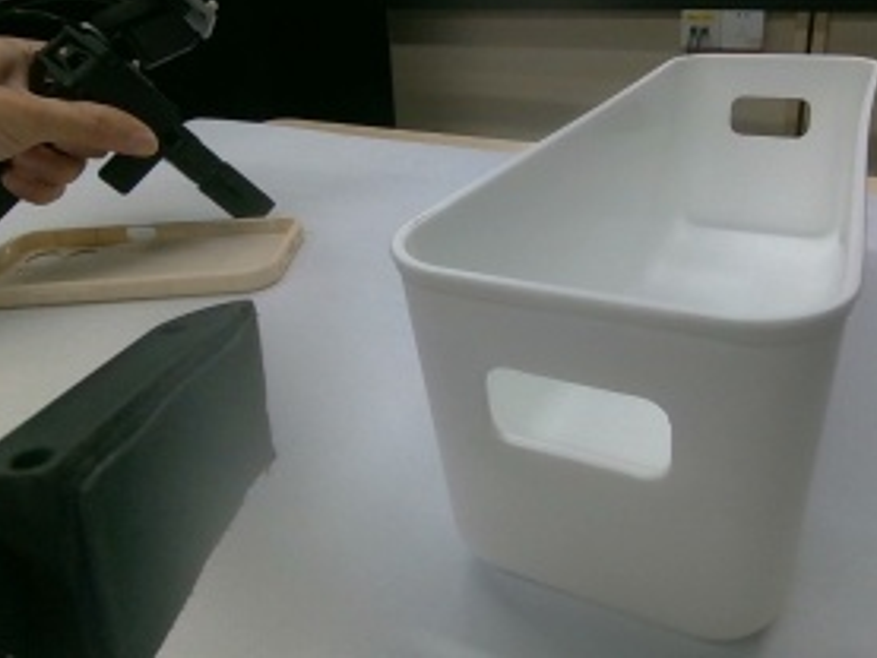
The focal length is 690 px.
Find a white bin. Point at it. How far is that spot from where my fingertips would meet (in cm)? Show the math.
Where the fingertips would meet: pixel (588, 317), depth: about 11.2 cm
White bin: pixel (656, 311), depth: about 12.2 cm
Forward = object depth - fingertip depth = 12.2 - 11.2 = 1.0 cm
Right of the fingertips: about 1.3 cm
Down from the fingertips: about 0.0 cm
Straight-line distance = sqrt(forward^2 + right^2 + down^2) = sqrt(1.0^2 + 1.3^2 + 0.0^2) = 1.6 cm
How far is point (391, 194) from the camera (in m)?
0.478
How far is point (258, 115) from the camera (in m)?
1.656
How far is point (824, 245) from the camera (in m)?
0.359
